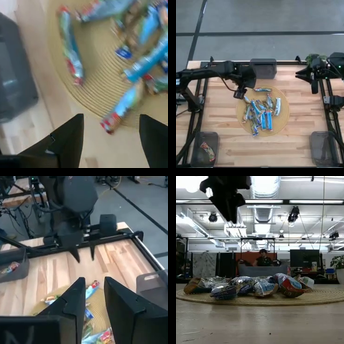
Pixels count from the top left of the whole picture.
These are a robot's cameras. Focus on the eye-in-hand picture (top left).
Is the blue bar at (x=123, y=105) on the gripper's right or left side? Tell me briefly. To center on the blue bar at (x=123, y=105), the arm must translate right.
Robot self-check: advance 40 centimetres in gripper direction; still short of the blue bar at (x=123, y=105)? no
